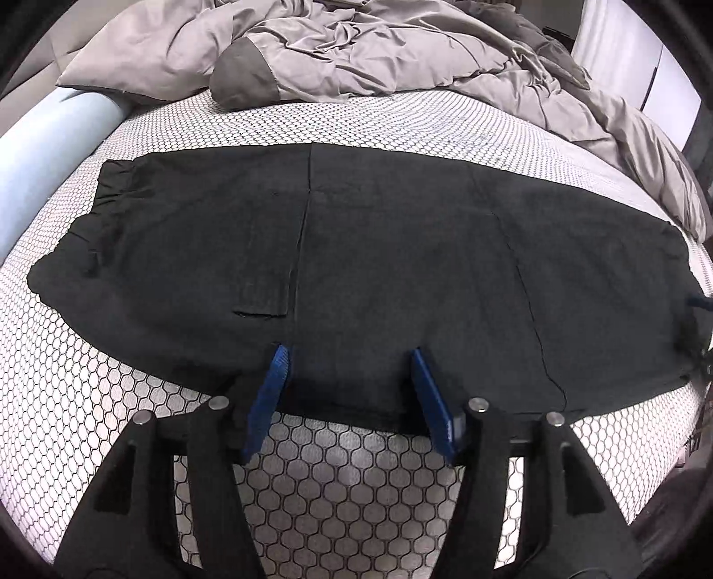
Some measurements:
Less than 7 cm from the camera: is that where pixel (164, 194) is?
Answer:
No
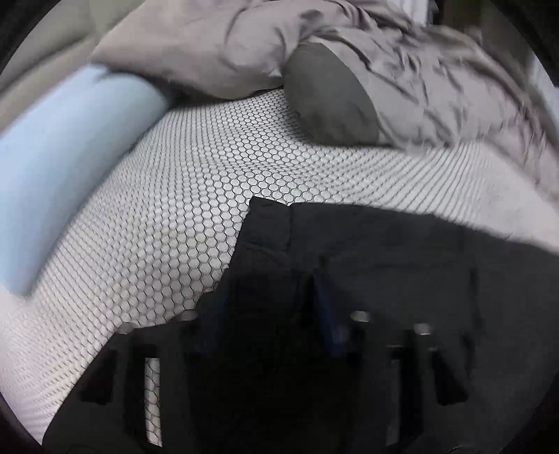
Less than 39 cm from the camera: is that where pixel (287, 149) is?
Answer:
Yes
